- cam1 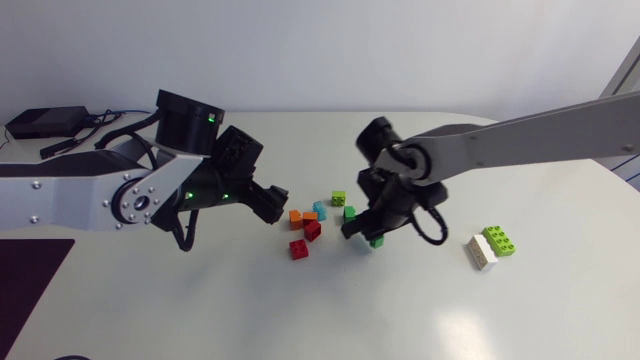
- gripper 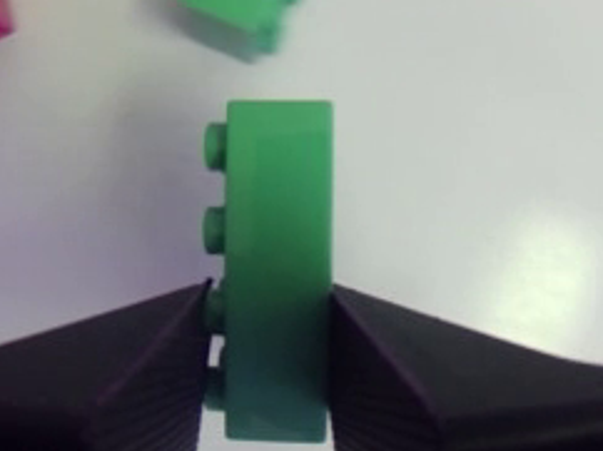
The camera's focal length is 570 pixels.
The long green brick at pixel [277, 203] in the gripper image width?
about 1.9 cm
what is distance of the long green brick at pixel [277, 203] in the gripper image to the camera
about 10.2 cm
